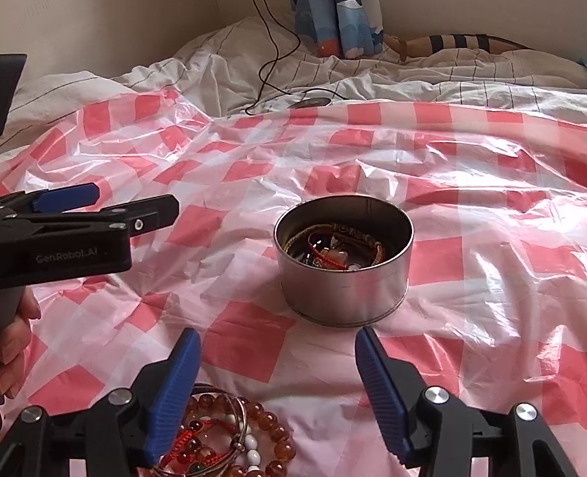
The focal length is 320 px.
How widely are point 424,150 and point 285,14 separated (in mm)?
816

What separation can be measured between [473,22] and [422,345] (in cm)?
101.2

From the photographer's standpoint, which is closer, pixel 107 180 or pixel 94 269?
pixel 94 269

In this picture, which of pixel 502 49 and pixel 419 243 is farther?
pixel 502 49

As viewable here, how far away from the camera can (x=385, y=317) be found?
0.208 meters

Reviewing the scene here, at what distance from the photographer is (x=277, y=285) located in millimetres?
247

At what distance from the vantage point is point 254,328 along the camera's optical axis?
21.1 centimetres

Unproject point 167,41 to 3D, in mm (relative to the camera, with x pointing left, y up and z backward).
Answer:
(394, 642, -829)

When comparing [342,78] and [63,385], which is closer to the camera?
[63,385]

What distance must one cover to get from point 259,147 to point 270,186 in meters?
0.119

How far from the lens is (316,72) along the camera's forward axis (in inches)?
28.61

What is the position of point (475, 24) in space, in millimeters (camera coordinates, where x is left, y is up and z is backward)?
(-562, 659, -693)

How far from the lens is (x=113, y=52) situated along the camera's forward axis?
0.678m

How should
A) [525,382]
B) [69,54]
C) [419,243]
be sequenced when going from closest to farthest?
[525,382] → [419,243] → [69,54]

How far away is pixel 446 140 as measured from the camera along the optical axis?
373 mm

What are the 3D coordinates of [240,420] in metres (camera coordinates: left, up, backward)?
(0.030, -0.105, -0.162)

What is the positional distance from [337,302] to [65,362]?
0.229m

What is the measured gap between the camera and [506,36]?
669 mm

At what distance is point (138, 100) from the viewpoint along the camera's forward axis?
47.2 cm

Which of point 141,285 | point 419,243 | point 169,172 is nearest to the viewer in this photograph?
point 419,243

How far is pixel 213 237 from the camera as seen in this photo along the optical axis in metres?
0.297

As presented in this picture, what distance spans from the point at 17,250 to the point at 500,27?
44.98 inches

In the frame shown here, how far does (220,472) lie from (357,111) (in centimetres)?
51.6
